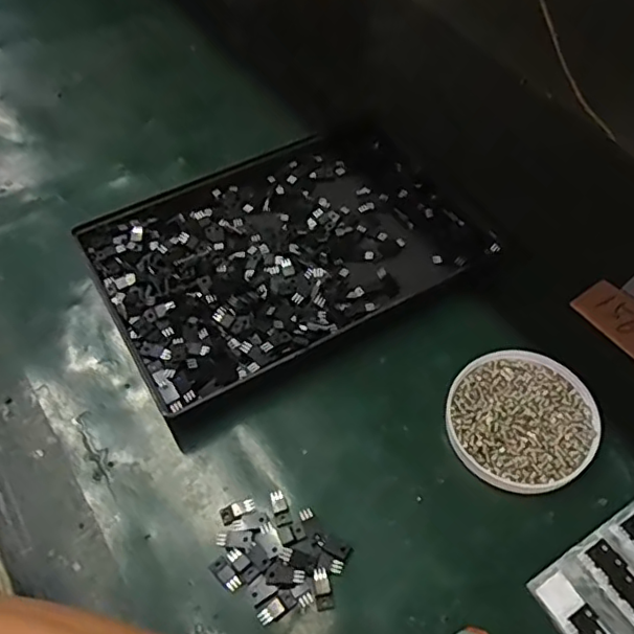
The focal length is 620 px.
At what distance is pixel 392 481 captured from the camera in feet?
1.296

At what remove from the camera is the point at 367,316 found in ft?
1.464

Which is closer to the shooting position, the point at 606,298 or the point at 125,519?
the point at 125,519

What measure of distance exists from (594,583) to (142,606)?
26.2 cm

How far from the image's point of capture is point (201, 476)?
406mm

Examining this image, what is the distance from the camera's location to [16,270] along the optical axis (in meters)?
0.514

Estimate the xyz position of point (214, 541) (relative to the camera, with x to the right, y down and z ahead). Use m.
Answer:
(-0.062, 0.137, 0.375)

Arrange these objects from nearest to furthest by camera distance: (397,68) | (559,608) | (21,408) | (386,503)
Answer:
(559,608)
(386,503)
(21,408)
(397,68)

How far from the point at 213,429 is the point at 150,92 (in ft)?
1.242

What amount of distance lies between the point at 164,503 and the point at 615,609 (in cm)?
27.7

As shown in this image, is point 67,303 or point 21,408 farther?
point 67,303

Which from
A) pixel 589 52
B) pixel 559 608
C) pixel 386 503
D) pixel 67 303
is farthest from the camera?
pixel 589 52

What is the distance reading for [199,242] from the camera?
0.508 m

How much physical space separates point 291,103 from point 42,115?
0.264 m

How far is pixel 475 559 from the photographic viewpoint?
0.362 metres

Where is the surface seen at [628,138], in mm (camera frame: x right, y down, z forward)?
(989, -564, 1966)

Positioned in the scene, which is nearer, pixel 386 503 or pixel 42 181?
pixel 386 503

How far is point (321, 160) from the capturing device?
565 mm

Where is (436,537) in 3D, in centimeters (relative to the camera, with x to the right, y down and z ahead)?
(7.4, 13.6, 37.3)

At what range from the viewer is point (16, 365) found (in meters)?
0.462

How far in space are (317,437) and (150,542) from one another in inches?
4.82

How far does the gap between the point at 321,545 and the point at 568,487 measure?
162 mm

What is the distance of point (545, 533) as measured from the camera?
1.204 feet
